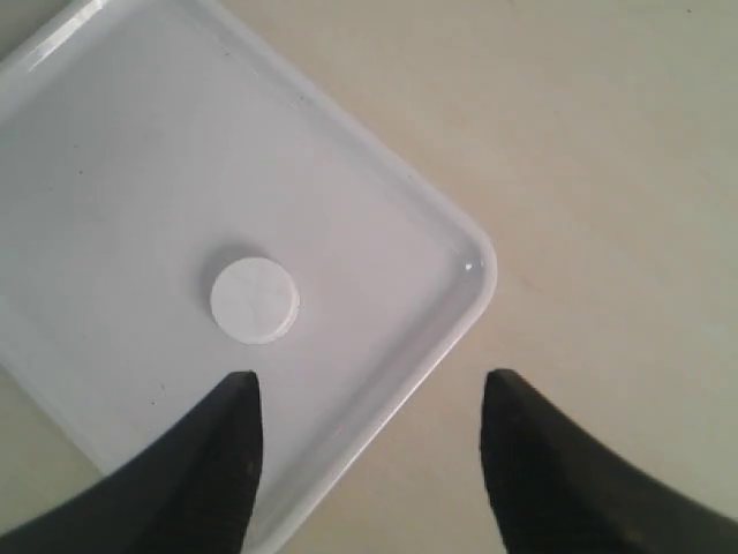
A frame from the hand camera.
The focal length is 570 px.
Q1. Distance, please: fingertips to the white tray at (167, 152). (Unit: centimeters)
A1. 21.6 centimetres

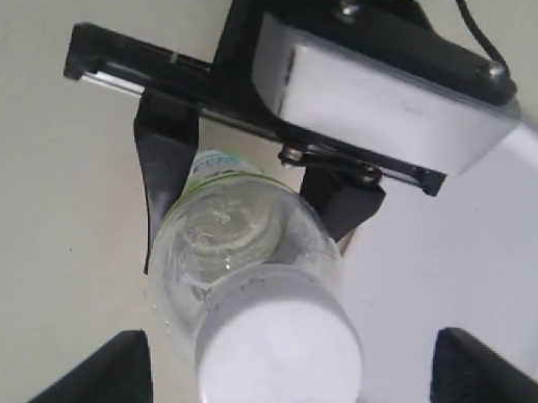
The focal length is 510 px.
Q2. Distance, please: fingertips to the white tray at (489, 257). (Unit: centimeters)
A2. 33.0 centimetres

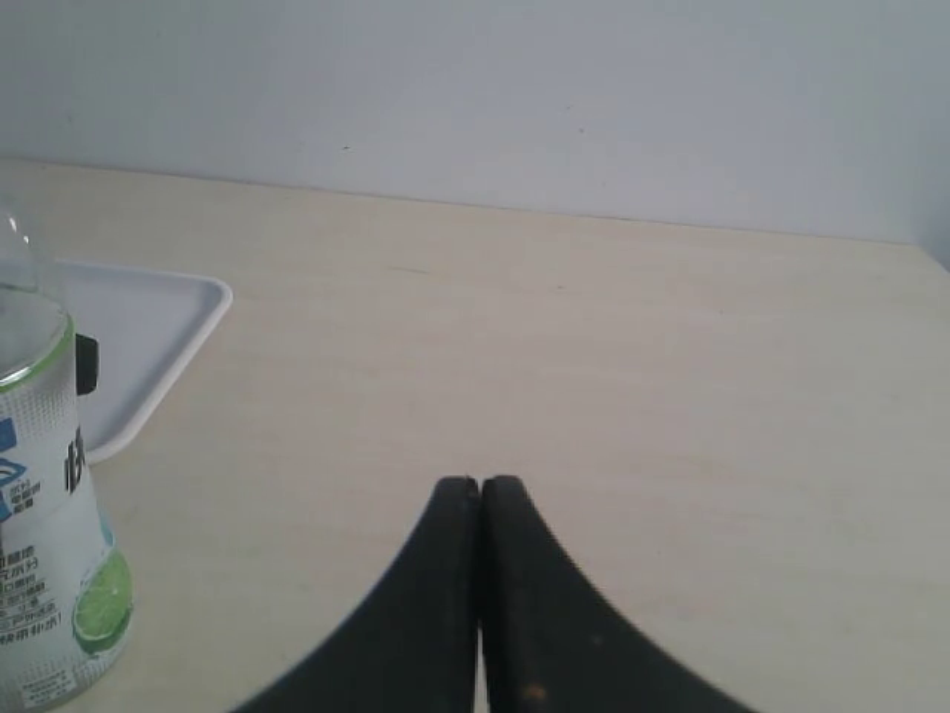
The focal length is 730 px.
Q3. Distance, please: fingertips to the white tray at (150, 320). (Unit: centimeters)
A3. 41.2 centimetres

